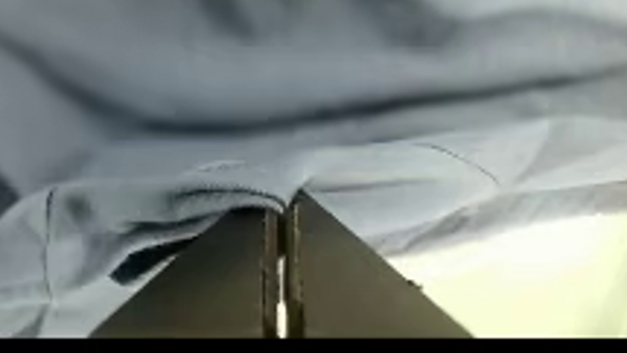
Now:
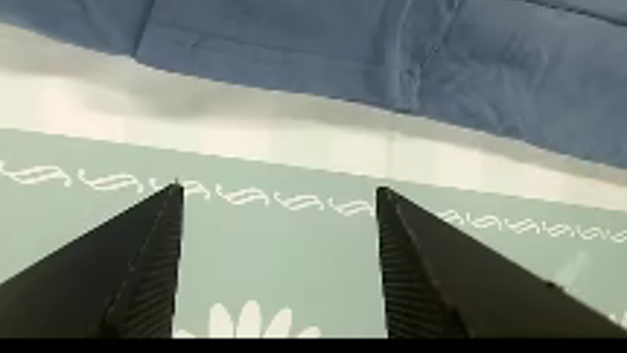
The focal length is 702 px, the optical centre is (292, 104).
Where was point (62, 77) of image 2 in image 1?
out of view
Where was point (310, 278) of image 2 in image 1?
out of view
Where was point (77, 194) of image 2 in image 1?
out of view
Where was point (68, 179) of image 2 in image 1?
out of view
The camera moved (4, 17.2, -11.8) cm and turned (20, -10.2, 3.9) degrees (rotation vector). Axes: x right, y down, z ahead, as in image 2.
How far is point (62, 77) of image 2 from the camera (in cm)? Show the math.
Same point in image 1: out of view, so can't triangulate
Estimated depth: about 32.2 cm
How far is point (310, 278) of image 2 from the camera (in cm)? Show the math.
Same point in image 1: out of view, so can't triangulate
Estimated depth: about 38.1 cm
